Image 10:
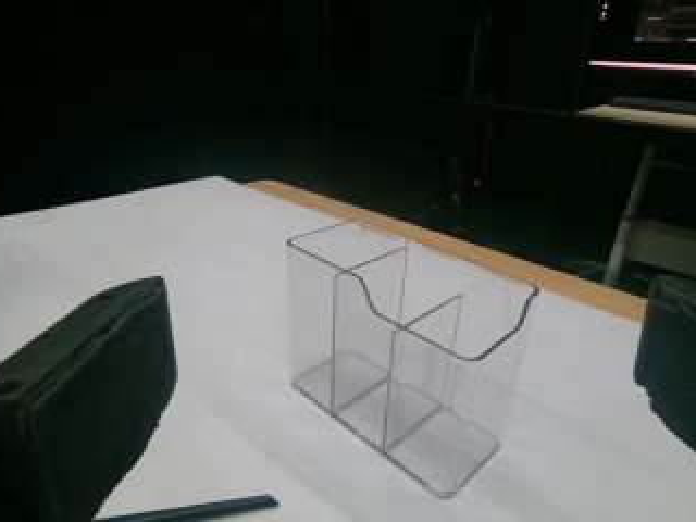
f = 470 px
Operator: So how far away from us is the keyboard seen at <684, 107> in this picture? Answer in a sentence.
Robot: The depth is 48.9in.
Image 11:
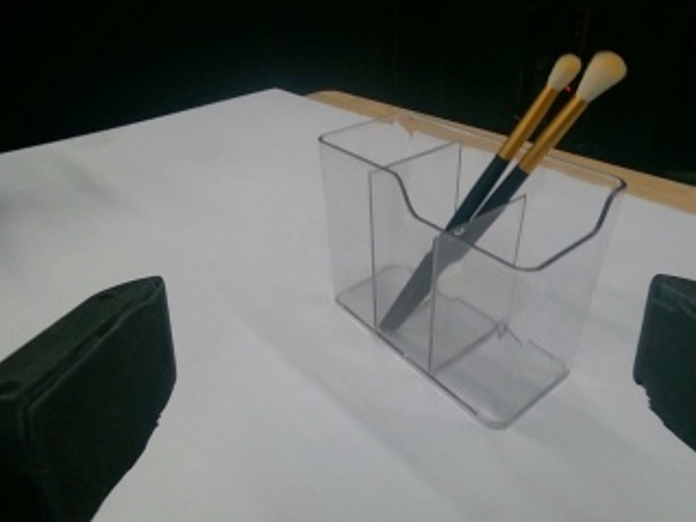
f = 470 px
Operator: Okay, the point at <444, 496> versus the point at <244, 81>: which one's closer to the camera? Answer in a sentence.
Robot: The point at <444, 496> sits closer.
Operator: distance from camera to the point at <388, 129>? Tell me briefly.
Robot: Around 10.1in.
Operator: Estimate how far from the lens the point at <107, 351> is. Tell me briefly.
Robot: Around 2.7in.
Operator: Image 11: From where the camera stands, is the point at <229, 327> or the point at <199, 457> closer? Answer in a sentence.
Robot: That would be the point at <199, 457>.
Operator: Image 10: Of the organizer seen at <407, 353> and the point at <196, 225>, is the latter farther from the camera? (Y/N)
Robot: Y.
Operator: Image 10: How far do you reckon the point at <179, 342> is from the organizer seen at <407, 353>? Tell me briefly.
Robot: Around 7.9in.
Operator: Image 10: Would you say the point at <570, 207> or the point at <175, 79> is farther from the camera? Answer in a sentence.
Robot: The point at <570, 207> is the more distant one.
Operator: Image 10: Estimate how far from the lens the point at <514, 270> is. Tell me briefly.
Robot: Looks like 21.0in.
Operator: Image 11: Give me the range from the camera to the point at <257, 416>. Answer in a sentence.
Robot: It's roughly 8.7in from the lens.
